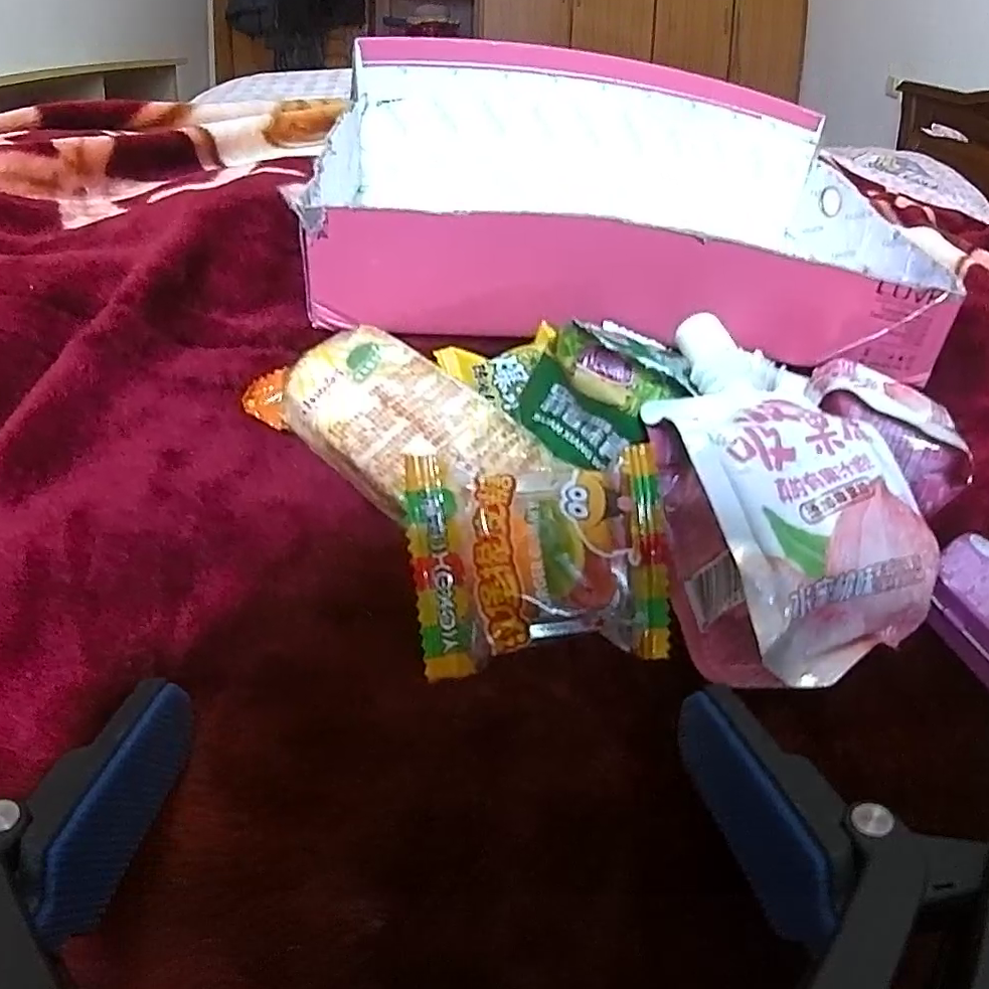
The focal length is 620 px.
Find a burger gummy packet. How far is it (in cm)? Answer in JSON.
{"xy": [519, 556], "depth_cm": 13.0}
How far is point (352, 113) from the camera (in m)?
0.265
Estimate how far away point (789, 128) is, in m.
0.262
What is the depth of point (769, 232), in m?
0.315
